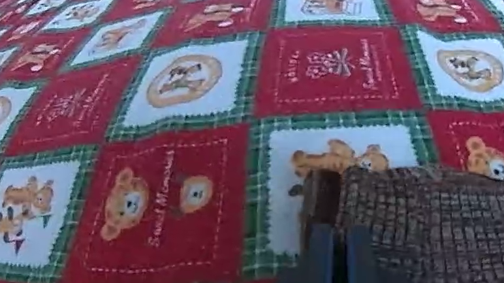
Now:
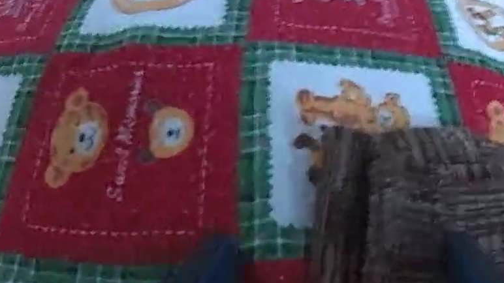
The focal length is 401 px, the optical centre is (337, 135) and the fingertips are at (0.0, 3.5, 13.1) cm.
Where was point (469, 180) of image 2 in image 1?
[432, 192]
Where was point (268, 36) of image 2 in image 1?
[269, 113]
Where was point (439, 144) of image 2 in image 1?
[403, 178]
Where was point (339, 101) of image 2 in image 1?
[327, 156]
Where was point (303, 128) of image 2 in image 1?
[297, 180]
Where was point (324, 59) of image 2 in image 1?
[315, 125]
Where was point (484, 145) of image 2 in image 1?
[452, 174]
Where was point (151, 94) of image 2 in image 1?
[180, 167]
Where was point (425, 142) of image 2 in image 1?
[386, 178]
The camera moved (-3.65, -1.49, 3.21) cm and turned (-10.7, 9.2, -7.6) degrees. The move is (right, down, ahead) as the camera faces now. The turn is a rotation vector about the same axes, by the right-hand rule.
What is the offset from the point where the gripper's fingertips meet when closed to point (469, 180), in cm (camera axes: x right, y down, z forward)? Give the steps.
Same point in image 1: (432, 192)
Lens distortion: small
Corrected for the turn = (432, 192) rotated by (10.7, -9.2, 7.6) degrees = (362, 124)
Parallax in x = 362 − 469 = -107 px
Pixels from centre = 362 − 337 = 25 px
Depth = (focal length × move right − pixels from centre × move ahead) ÷ parallax = (401 × (-3.65) − 25 × 3.21) ÷ (-107) = (-1463.65 − 80.25) ÷ (-107) = -1543.9 ÷ (-107) = 14.4 cm
Right of the camera ≈ 5.0 cm
Down from the camera ≈ 1.7 cm
From the fingertips = (right, down, depth) − fingertips = (5.0, 1.7, 14.4) − (0.0, 3.5, 13.1) = (5.0, -1.8, 1.3) cm
If I closed now, would that point be between the fingertips? no
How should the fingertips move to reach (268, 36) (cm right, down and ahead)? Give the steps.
Same point in image 1: (269, 113)
Lens distortion: small
Corrected for the turn = (269, 113) rotated by (10.7, -9.2, 7.6) degrees = (206, 20)
Parallax in x = 206 − 268 = -62 px
Pixels from centre = 206 − 337 = -131 px
Depth = (focal length × move right − pixels from centre × move ahead) ÷ parallax = (401 × (-3.65) − (-131) × 3.21) ÷ (-62) = (-1463.65 − (-420.51)) ÷ (-62) = -1043.14 ÷ (-62) = 16.8 cm
Right of the camera ≈ -3.0 cm
Down from the camera ≈ -4.3 cm
From the fingertips = (right, down, depth) − fingertips = (-3.0, -4.3, 16.8) − (0.0, 3.5, 13.1) = (-3.0, -7.8, 3.7) cm
If I closed now, would that point be between the fingertips? no
